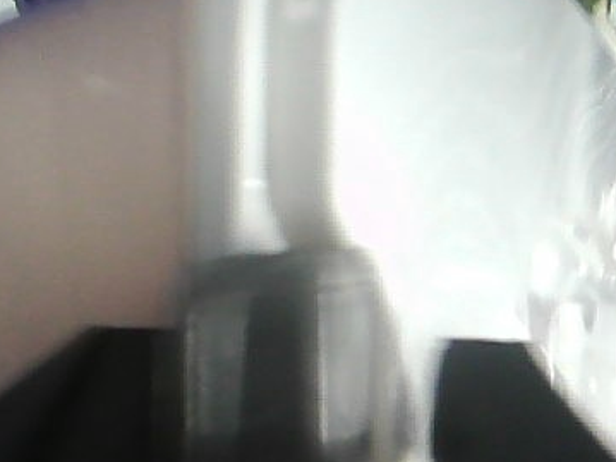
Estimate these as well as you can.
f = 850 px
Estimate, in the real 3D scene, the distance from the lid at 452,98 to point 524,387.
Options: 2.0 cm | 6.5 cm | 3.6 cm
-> 6.5 cm
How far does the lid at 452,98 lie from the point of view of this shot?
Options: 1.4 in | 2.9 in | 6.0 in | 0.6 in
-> 6.0 in
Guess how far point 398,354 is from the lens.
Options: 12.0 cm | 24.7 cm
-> 12.0 cm
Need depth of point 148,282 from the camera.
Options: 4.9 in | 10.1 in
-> 4.9 in
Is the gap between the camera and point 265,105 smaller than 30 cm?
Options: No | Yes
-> Yes
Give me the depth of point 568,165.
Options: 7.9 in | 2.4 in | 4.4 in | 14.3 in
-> 7.9 in
